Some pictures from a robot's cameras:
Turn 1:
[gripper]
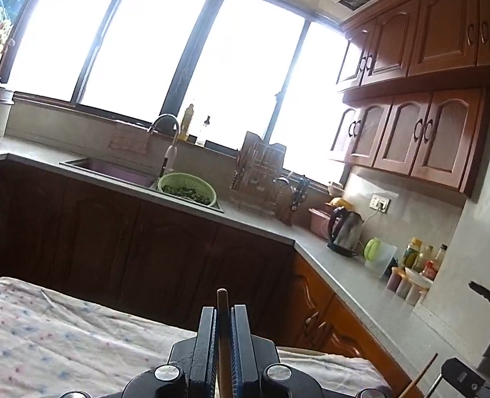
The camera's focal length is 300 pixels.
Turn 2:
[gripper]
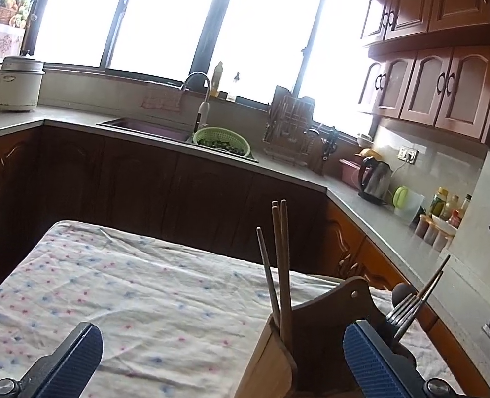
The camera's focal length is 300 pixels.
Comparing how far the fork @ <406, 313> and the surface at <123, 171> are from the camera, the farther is the surface at <123, 171>.
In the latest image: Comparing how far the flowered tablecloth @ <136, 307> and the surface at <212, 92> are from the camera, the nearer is the flowered tablecloth @ <136, 307>.
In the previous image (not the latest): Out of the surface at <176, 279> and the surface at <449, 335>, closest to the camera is the surface at <449, 335>.
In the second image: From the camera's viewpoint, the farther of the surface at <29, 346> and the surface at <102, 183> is the surface at <102, 183>.
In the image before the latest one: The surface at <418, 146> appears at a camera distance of 115.0 cm.
